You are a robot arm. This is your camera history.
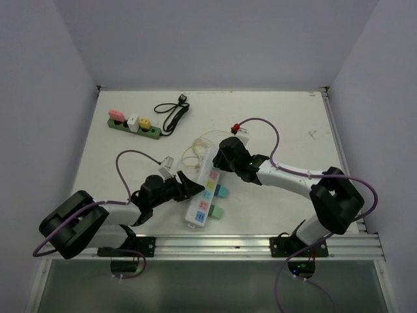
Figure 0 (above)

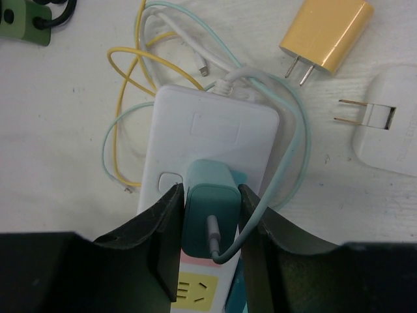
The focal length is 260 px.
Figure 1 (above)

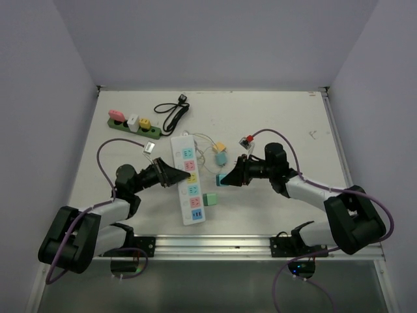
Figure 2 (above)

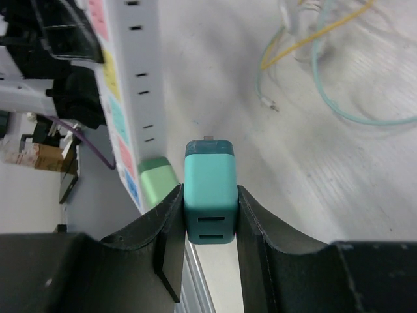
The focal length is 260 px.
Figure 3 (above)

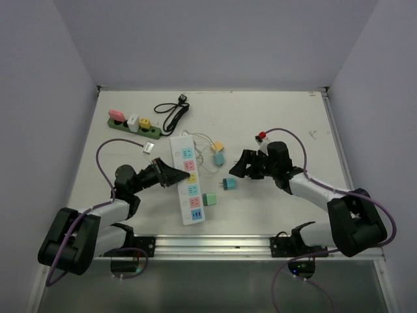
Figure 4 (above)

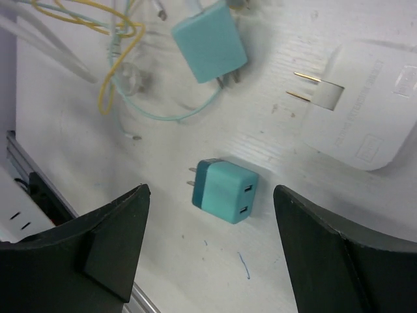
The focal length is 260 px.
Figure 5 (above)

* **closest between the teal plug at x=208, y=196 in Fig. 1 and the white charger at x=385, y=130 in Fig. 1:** the teal plug
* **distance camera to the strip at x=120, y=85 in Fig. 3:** 170 mm
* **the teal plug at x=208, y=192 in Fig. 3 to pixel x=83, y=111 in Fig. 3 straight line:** 366 mm
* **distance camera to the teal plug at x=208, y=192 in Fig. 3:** 122 mm
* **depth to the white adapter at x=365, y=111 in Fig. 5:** 140 mm
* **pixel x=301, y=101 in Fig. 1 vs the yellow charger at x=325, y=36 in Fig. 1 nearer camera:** the yellow charger at x=325, y=36 in Fig. 1
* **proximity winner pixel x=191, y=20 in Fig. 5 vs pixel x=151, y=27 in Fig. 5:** pixel x=191, y=20 in Fig. 5
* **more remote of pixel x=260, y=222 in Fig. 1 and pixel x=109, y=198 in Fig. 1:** pixel x=109, y=198 in Fig. 1
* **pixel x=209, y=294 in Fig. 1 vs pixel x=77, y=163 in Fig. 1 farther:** pixel x=77, y=163 in Fig. 1
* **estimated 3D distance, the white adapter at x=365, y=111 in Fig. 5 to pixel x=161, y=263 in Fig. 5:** 258 mm
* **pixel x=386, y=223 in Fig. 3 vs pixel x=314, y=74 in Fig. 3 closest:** pixel x=386, y=223 in Fig. 3
